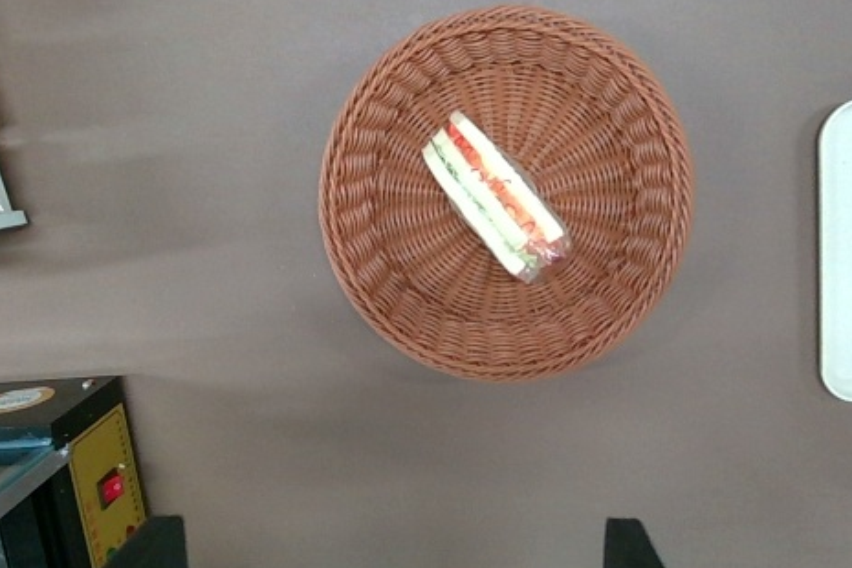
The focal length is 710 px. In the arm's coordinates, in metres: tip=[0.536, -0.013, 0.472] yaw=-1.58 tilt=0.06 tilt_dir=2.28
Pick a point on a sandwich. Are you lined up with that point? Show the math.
Sandwich: pixel (495, 196)
Where the gripper would land: (458, 254)
Error right in the image ≈ 0.030 m
Error up in the image ≈ 0.053 m
Image right, in the arm's axes = (cos(yaw), sin(yaw)) = (cos(-1.58), sin(-1.58)) = (-0.009, -1.000)
Image up, in the arm's axes = (-sin(yaw), cos(yaw)) = (1.000, -0.009)
Move = error right · image right + error up · image up = 0.030 · (-0.009, -1.000) + 0.053 · (1.000, -0.009) = (0.053, -0.030) m
Goal = tip + move = (0.536, -0.013) + (0.053, -0.030) = (0.589, -0.043) m
Length of the move = √(0.053² + (-0.030)²) = 0.061 m
Lined up (within 0.02 m)? 0.061 ≥ 0.02, so no
